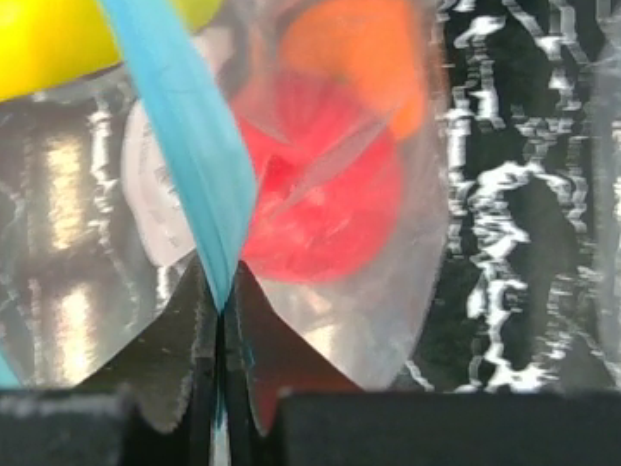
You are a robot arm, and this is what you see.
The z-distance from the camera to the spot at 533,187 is 366 mm.
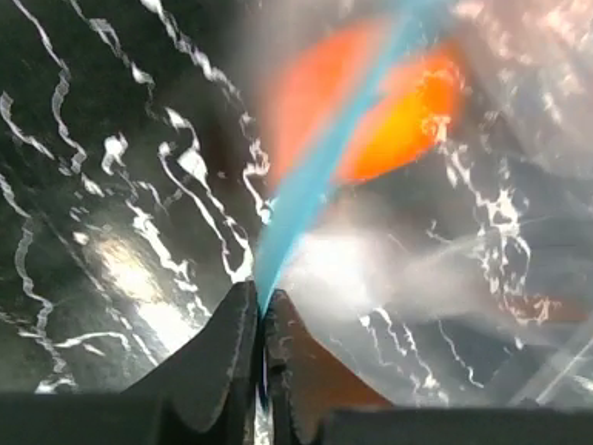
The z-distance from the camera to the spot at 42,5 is 334 mm.
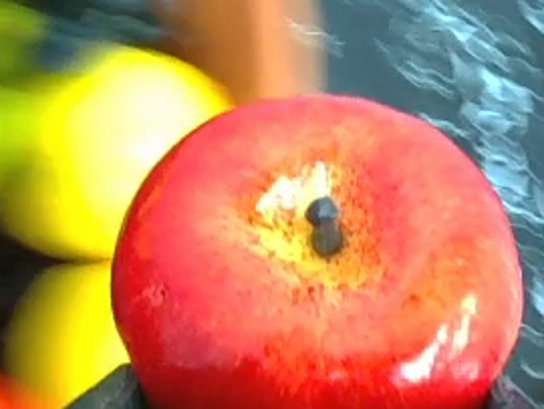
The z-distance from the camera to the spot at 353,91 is 510 mm.
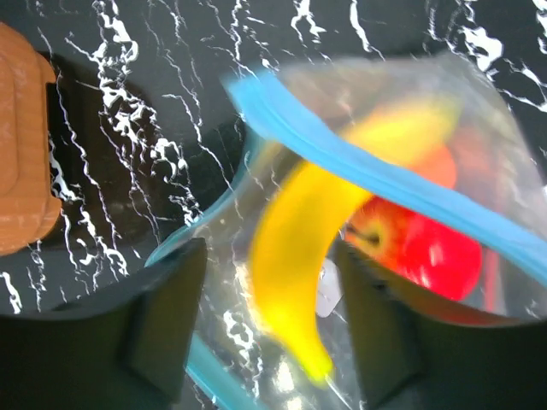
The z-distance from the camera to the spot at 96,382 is 65 mm.
